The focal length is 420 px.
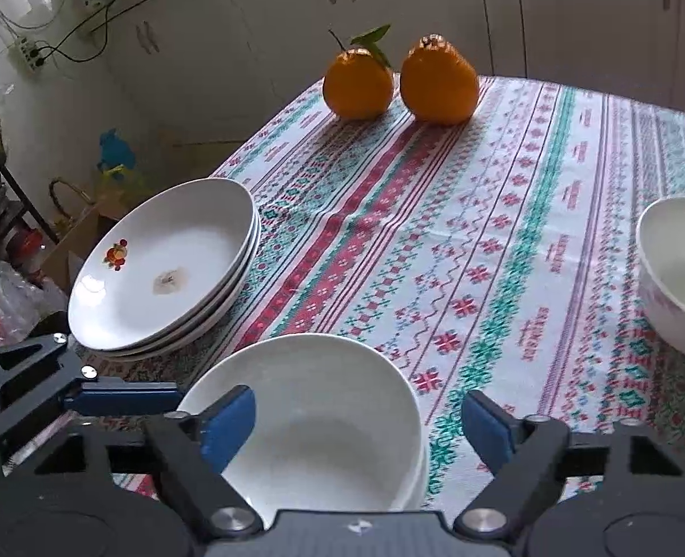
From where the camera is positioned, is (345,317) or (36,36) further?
(36,36)

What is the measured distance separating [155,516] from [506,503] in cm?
5.4

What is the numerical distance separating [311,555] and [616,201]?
34.2cm

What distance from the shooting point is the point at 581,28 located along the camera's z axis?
0.73m

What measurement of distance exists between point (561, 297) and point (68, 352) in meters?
0.28

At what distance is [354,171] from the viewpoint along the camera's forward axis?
1.286ft

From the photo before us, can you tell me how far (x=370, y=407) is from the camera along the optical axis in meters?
0.16

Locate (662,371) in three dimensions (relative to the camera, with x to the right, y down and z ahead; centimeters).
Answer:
(18.4, 5.2, 19.0)

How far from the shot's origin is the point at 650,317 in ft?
0.64

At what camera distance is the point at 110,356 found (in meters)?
0.26

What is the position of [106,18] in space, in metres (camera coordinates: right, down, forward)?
(-0.927, -1.023, 1.243)

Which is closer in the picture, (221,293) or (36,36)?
(221,293)

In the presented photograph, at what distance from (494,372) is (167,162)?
6.184ft

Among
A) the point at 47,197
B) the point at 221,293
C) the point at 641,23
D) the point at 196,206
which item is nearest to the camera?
the point at 221,293

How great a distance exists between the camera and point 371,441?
162mm

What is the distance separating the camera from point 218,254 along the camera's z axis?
1.093 ft

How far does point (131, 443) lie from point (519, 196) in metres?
0.32

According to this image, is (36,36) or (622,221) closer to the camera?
(622,221)

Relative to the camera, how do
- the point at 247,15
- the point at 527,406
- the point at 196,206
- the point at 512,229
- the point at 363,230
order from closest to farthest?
1. the point at 527,406
2. the point at 512,229
3. the point at 363,230
4. the point at 196,206
5. the point at 247,15

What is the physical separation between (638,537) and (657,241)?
0.24 meters

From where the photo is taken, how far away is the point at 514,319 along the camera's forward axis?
9.64 inches

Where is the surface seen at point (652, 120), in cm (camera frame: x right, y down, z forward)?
(33.0, -17.6, 34.6)

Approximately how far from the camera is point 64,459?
7.1 centimetres
